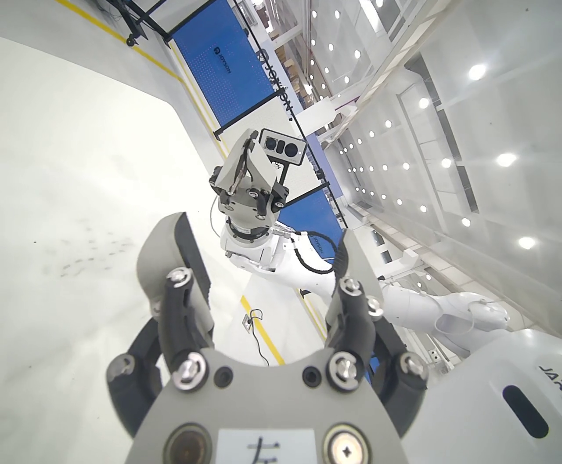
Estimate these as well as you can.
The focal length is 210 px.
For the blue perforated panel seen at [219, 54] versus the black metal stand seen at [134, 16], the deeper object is the blue perforated panel.
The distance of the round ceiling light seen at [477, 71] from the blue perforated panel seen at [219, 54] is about three thousand seven hundred sixty-three millimetres.
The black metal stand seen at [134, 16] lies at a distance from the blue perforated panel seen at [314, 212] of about three thousand fifty-three millimetres.
